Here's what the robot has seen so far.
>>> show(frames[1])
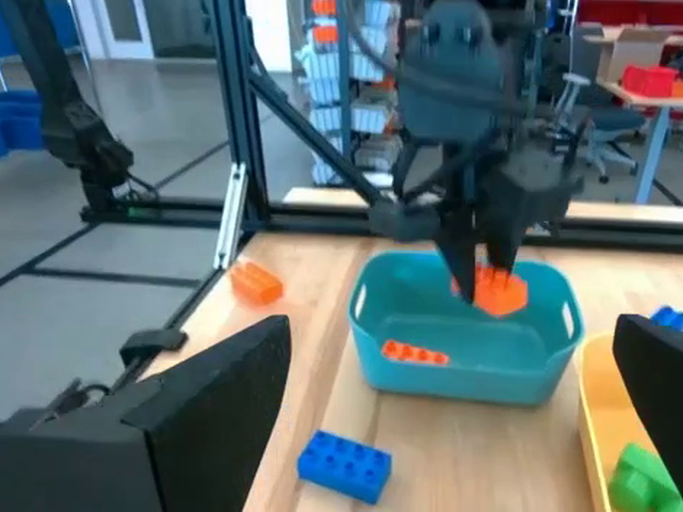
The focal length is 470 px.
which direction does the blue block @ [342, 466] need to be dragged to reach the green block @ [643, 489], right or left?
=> right
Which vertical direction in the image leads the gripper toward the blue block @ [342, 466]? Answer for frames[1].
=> down
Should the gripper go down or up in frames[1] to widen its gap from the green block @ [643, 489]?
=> up
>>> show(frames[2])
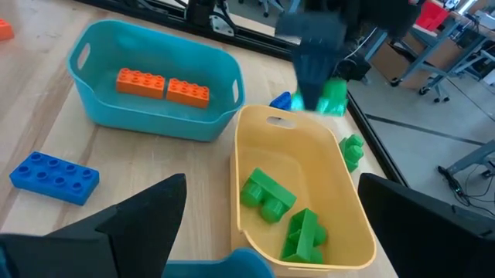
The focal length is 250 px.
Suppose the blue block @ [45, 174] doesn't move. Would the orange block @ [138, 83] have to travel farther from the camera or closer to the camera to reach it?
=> closer
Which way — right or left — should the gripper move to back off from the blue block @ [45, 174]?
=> right
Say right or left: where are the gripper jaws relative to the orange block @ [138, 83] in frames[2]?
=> right
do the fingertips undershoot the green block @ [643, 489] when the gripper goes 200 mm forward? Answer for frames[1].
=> no
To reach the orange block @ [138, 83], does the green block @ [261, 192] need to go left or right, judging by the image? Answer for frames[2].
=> left
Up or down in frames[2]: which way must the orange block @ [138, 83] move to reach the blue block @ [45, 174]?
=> down
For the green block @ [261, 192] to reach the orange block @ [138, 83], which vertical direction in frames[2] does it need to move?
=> up
